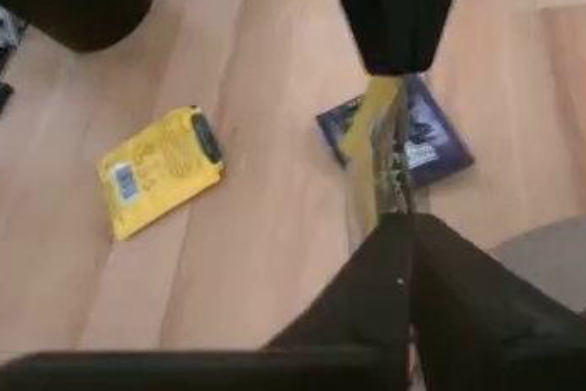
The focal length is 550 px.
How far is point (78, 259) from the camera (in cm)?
31.7
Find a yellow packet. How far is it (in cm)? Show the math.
Location: (163, 165)
Edges: (108, 200), (213, 135)
Apparent size = √((213 - 108)² + (200 - 135)²) = 123 px
Actual size ≈ 7.4 cm
Distance from the camera = focal length · actual size / apparent size = 550 · 7.4 / 123 = 33.1 cm
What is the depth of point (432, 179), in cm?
28.2
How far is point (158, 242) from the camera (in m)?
0.310
